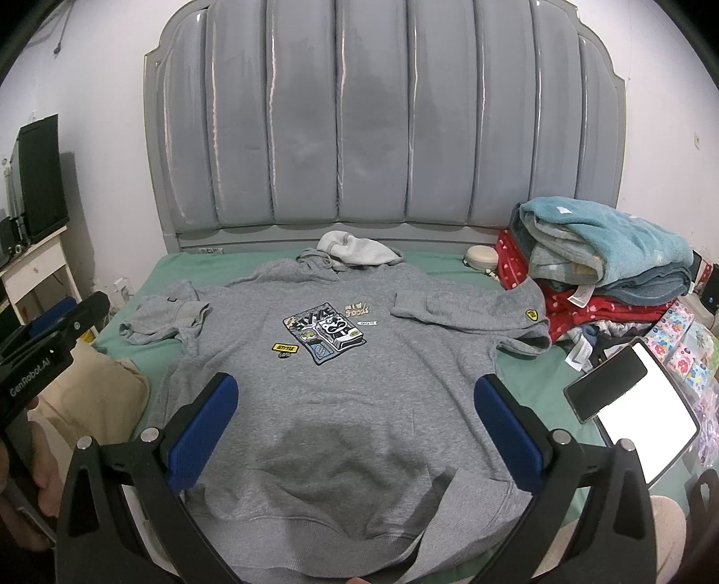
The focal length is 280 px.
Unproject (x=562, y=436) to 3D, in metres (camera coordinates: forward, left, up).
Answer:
(0.060, -0.063, -0.044)

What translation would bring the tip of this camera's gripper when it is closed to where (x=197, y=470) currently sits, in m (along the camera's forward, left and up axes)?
(-0.063, 0.055, -0.021)

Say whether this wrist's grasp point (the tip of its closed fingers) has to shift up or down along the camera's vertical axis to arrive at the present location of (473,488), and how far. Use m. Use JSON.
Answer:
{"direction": "down", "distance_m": 0.160}

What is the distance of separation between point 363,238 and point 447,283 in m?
0.228

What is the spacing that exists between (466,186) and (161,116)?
0.846 m

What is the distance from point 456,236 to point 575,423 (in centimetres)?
53.6

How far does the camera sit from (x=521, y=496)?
0.208m

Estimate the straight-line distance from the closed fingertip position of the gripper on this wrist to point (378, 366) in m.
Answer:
0.293

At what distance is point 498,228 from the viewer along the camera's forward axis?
25.95 inches

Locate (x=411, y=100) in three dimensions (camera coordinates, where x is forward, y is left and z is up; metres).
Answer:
(0.503, -0.119, 0.442)

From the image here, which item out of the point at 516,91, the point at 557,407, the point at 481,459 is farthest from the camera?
the point at 516,91

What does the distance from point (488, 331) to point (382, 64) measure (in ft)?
1.995

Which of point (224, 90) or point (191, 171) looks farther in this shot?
point (191, 171)

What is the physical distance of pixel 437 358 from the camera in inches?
16.27

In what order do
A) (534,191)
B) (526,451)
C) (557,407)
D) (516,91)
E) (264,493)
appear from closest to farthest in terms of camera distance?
(526,451) → (264,493) → (557,407) → (516,91) → (534,191)

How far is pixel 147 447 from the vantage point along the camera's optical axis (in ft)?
0.177

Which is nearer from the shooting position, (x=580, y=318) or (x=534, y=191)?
(x=580, y=318)

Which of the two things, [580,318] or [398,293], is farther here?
[398,293]

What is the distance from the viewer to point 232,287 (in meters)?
0.597

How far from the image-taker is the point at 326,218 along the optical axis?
668 mm

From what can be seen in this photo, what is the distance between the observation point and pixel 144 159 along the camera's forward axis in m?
0.588

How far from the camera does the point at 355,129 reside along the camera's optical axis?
54.8 centimetres

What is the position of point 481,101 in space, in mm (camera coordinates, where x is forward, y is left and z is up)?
(481, -285, 457)

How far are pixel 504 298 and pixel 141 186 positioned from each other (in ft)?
3.445

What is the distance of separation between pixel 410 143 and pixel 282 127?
30.1 cm

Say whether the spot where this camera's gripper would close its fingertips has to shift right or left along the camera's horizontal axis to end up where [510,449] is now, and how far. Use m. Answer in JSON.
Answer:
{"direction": "right", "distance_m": 0.050}

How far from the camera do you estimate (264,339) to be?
46.8 centimetres
